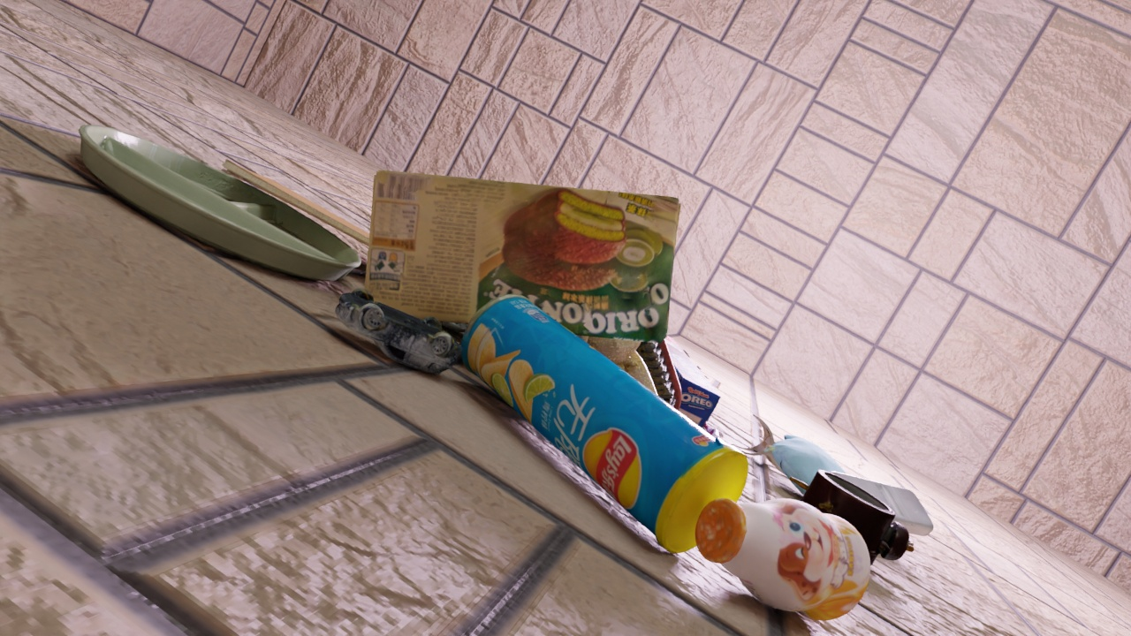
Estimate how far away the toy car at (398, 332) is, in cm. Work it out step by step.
Edge pixels: (335, 310), (460, 357)
Actual span across the view: about 9.1 cm
Span in pixels = sqrt((460 - 335)^2 + (357 - 310)^2) = 134 px
Focal length: about 810 px
Distance = focal length * actual span / span in pixels = 810 * 9.1 / 134 = 55.0 cm
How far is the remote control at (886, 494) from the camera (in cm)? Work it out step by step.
Edge pixels: (838, 472), (923, 535)
Actual span across the view: about 11.2 cm
Span in pixels = sqrt((923 - 838)^2 + (535 - 472)^2) = 106 px
Distance = focal length * actual span / span in pixels = 810 * 11.2 / 106 = 85.6 cm
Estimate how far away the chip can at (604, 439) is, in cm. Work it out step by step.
Edge pixels: (487, 303), (706, 505)
Actual span across the view: about 19.5 cm
Span in pixels = sqrt((706 - 487)^2 + (505 - 303)^2) = 298 px
Distance = focal length * actual span / span in pixels = 810 * 19.5 / 298 = 53.0 cm
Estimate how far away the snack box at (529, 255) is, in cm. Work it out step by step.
Edge pixels: (369, 241), (672, 271)
Actual span across the view: about 24.3 cm
Span in pixels = sqrt((672 - 369)^2 + (271 - 241)^2) = 304 px
Distance = focal length * actual span / span in pixels = 810 * 24.3 / 304 = 64.7 cm
